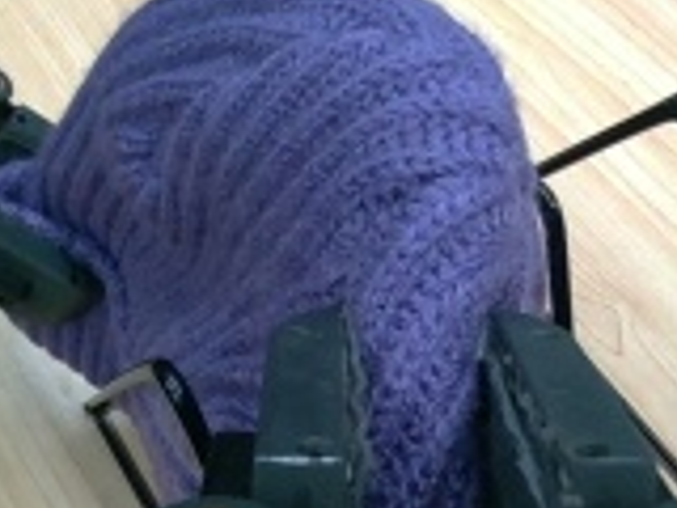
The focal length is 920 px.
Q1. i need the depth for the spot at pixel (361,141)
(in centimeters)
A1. 11.8 cm.

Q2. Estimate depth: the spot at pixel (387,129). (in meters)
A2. 0.117 m.

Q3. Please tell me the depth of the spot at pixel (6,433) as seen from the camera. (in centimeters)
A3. 30.1 cm.

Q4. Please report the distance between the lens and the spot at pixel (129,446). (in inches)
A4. 11.8 in.

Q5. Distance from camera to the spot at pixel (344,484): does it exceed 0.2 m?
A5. No.

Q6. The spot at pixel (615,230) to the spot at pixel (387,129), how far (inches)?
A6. 10.5 in.

